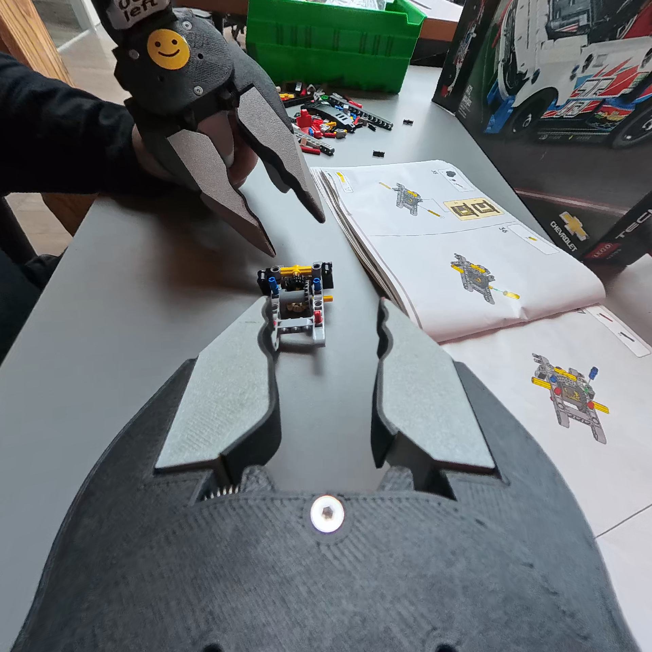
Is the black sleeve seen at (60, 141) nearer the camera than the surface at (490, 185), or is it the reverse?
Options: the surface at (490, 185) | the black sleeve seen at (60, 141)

the black sleeve seen at (60, 141)

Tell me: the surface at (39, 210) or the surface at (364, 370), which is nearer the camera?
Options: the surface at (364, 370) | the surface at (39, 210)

the surface at (364, 370)

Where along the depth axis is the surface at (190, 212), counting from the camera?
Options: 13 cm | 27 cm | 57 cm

27 cm

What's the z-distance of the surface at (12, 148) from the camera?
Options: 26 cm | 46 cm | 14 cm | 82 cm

26 cm

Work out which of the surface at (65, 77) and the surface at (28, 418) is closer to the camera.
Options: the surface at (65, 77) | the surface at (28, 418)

the surface at (28, 418)

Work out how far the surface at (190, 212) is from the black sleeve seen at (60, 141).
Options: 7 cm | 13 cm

13 cm

